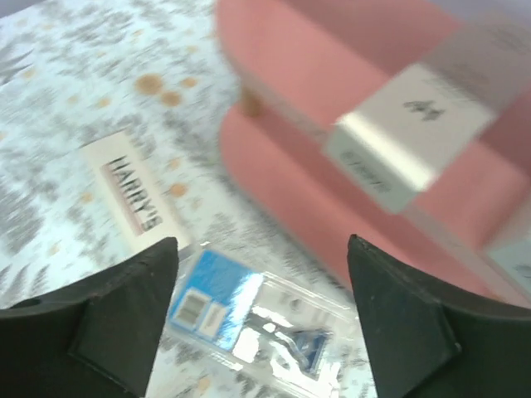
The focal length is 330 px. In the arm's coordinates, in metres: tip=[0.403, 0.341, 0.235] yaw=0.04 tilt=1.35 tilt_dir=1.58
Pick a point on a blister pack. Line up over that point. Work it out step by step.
Blister pack: pixel (277, 332)
Spot straight below the gripper: (246, 311)
Offset right in the image ≈ 0.032 m
Offset up in the image ≈ -0.016 m
Image right, in the arm's axes = (cos(yaw), sin(yaw)) = (cos(0.04), sin(0.04)) = (0.999, 0.040)
Image up, in the arm's axes = (-sin(yaw), cos(yaw)) = (-0.040, 0.999)
Move = offset right × image right + offset up × image up = 0.032 × (0.999, 0.040) + (-0.016) × (-0.040, 0.999) = (0.033, -0.015) m
Target = tip + move = (0.403, 0.341) + (0.033, -0.015) = (0.436, 0.326) m
Length of the move = √(0.033² + (-0.015)²) = 0.036 m
Lined up to begin with (within 0.02 m)? 0.036 ≥ 0.02, so no
